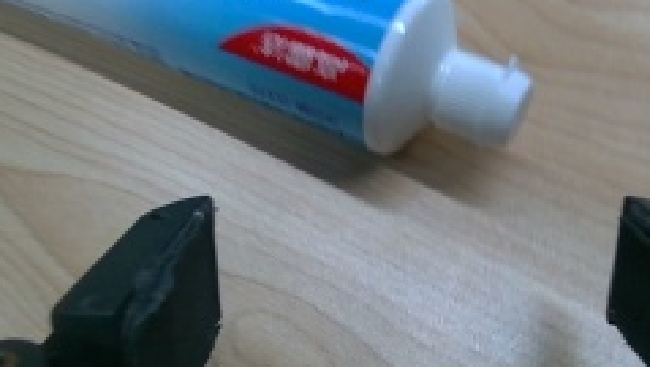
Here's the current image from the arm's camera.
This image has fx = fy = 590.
distance from point 292,224 to point 112,145 (mm) = 54
point 515,6 distance from lens (mm) = 163
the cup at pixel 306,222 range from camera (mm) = Not in this picture
Euclidean the toothpaste tube at pixel 183,4–point 224,164 (mm) = 39
